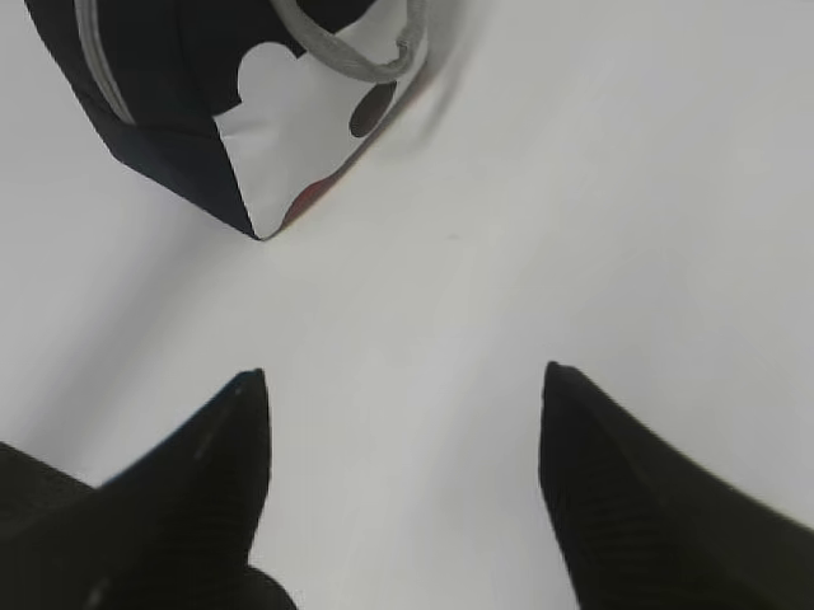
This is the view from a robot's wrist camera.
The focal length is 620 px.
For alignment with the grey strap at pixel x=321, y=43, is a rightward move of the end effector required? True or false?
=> false
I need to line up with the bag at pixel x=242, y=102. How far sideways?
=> Estimate: 85 mm to the left.
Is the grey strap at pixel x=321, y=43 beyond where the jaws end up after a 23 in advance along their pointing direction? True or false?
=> false
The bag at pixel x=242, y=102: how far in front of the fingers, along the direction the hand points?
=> About 261 mm, forward only.
